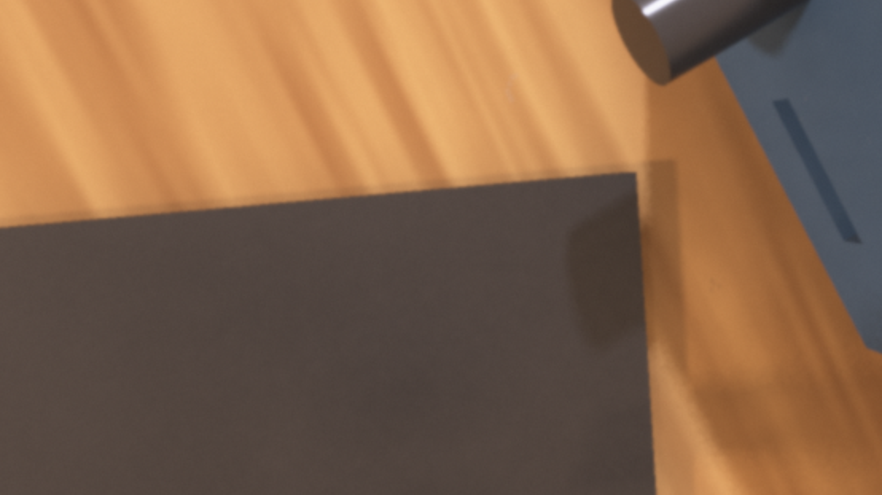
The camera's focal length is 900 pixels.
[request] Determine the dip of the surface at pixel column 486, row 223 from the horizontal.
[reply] 0°.
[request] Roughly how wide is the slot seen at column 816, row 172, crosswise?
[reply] 0.4 cm.
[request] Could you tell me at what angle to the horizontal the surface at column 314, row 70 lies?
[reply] 0°.
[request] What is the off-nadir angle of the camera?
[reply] 7°.
